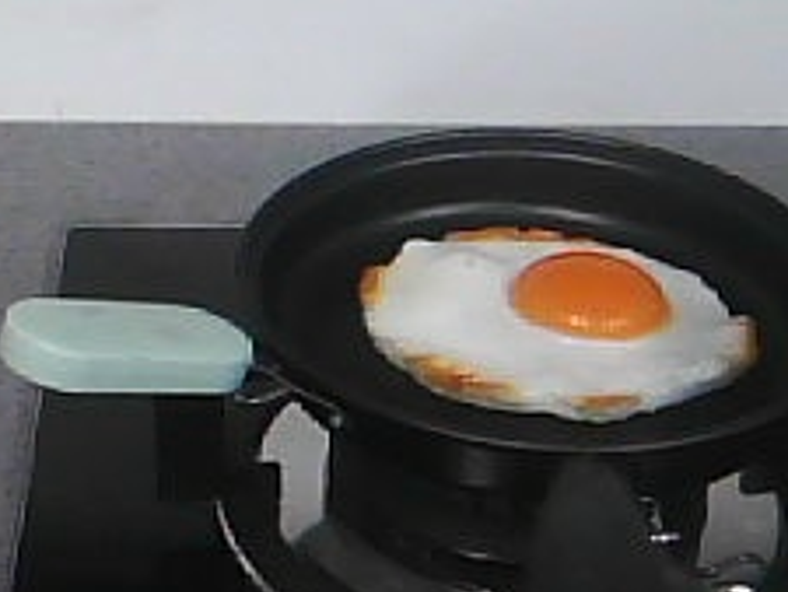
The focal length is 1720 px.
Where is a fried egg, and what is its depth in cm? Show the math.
Location: (509, 317)
Edge pixels: (363, 298), (755, 350)
Apparent span = √((755 − 363)² + (350 − 298)²) = 395 px
Physical span ≈ 10.6 cm
Depth = focal length × physical span / apparent span = 1720 × 10.6 / 395 = 46.2 cm
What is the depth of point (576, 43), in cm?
74.0
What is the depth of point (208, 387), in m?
0.42
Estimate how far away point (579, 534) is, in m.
0.12
